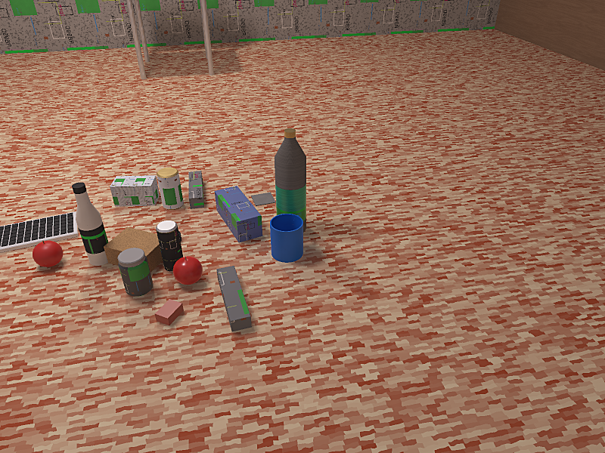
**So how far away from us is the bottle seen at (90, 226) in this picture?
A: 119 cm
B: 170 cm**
A

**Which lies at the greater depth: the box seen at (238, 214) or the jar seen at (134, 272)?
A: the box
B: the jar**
A

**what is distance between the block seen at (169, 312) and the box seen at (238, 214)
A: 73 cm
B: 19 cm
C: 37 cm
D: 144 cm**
C

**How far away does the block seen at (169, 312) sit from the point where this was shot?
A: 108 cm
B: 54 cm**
A

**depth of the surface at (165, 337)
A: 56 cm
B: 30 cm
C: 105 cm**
C

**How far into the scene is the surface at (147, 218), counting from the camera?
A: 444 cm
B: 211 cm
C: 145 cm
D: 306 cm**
C

